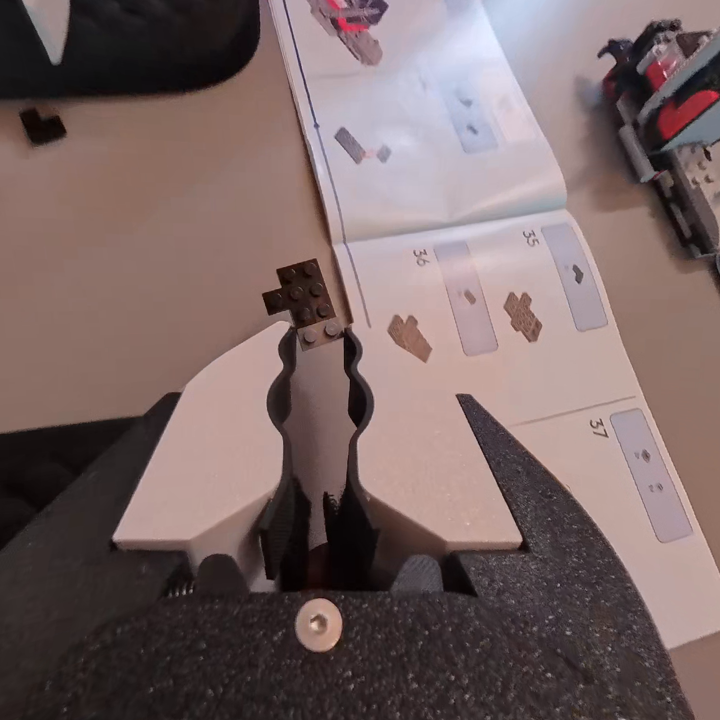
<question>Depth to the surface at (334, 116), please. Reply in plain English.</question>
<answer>The estimated depth of the surface at (334, 116) from the camera is 0.205 meters.</answer>
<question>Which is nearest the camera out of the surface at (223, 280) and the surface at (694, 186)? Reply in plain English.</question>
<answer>Of the surface at (223, 280) and the surface at (694, 186), the lower depth value goes to the surface at (223, 280).</answer>
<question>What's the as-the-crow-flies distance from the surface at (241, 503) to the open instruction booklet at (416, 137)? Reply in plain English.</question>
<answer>Going straight from the surface at (241, 503) to the open instruction booklet at (416, 137) covers 0.209 meters.</answer>
